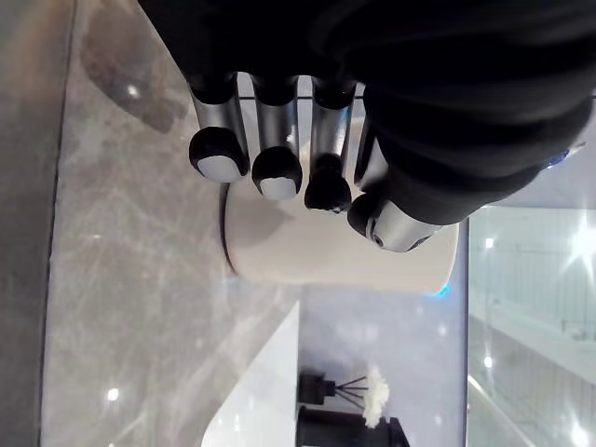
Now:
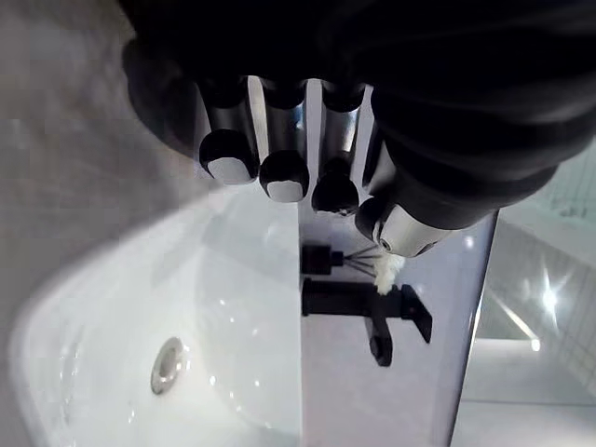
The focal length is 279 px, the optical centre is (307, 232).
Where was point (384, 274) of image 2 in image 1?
[371, 407]
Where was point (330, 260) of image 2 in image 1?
[323, 389]
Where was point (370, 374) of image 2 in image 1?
out of view
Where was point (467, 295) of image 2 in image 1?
[454, 432]
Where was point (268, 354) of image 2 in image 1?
out of view
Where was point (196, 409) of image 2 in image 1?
out of view
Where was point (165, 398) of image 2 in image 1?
out of view
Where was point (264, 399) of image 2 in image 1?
out of view
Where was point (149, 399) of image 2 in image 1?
out of view
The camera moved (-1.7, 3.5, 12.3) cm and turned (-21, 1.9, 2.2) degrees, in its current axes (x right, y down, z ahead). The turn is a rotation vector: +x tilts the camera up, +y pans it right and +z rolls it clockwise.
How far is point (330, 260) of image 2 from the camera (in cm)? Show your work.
Match in image 1: (323, 389)
Lens distortion: small
Without the rotation = (323, 389) rotated by (21, -1.9, -2.2) degrees = (316, 272)
Disparity in x = 316 − 330 = -14 px
Pixels from centre = 316 − 307 = 9 px
Depth = (focal length × move right − pixels from centre × move ahead) ÷ disparity = (279 × (-1.7) − 9 × 12.3) ÷ (-14) = (-474.3 − 110.7) ÷ (-14) = -585 ÷ (-14) = 41.8 cm
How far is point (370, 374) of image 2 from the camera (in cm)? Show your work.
Match in image 1: out of view, so can't triangulate
Depth by eye ≈ 51.2 cm
